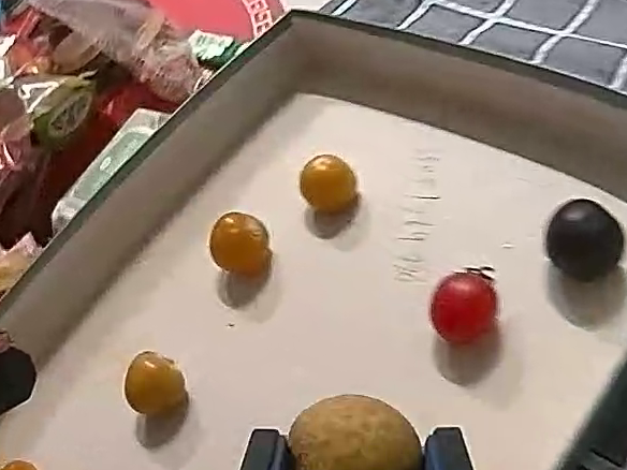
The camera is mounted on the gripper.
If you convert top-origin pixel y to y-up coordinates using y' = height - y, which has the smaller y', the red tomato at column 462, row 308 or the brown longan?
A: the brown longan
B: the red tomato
A
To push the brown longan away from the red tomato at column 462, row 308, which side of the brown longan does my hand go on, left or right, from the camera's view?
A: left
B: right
B
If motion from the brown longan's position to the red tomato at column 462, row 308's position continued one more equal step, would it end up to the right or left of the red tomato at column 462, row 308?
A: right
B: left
A
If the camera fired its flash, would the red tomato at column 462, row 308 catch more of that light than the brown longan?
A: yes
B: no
B
